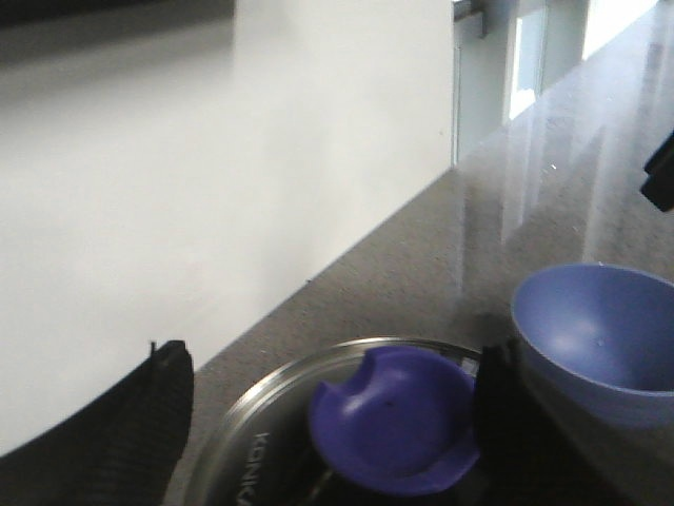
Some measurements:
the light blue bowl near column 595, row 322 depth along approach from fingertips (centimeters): 29.2
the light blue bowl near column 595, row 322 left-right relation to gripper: right
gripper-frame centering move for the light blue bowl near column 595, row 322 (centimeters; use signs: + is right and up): (22.5, -15.7)
